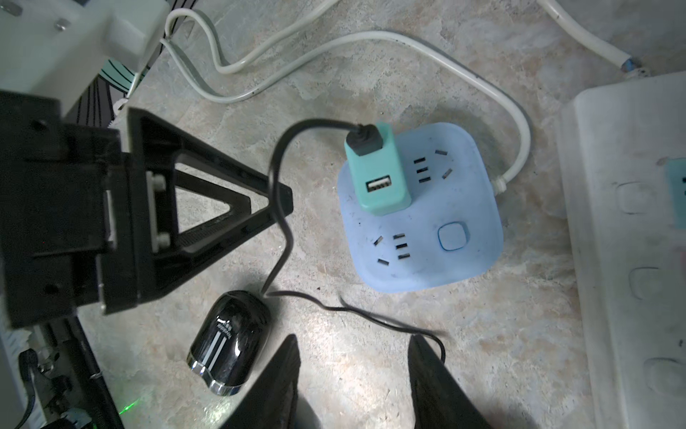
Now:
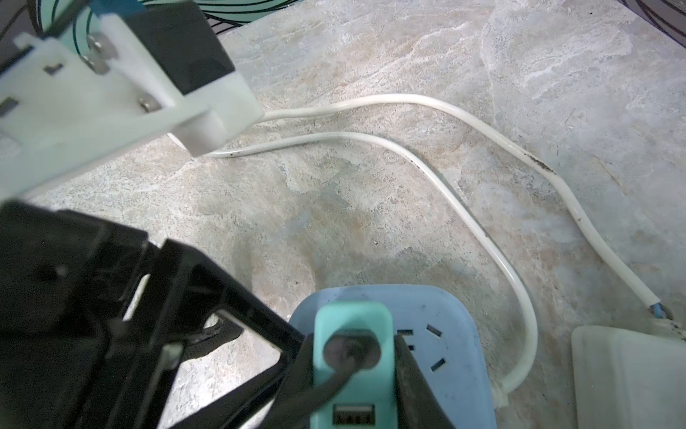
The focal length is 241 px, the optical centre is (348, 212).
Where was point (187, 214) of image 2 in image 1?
[240, 148]
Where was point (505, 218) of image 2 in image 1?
[488, 47]
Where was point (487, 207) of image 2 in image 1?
[470, 44]
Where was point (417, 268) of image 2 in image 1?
[419, 119]
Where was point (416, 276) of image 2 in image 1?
[419, 125]
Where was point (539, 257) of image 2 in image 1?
[523, 69]
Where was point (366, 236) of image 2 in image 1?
[373, 111]
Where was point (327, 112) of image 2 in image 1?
[312, 20]
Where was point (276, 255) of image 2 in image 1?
[311, 151]
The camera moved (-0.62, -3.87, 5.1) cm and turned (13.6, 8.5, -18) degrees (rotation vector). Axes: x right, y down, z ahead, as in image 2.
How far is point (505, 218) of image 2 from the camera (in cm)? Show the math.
Same point in image 1: (488, 47)
Lens distortion: small, but non-square pixels can throw off triangulation
Depth by eye: about 15.9 cm
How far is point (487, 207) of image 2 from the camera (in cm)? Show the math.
Same point in image 1: (470, 44)
Lens distortion: small, but non-square pixels can throw off triangulation
Depth by eye: about 16.3 cm
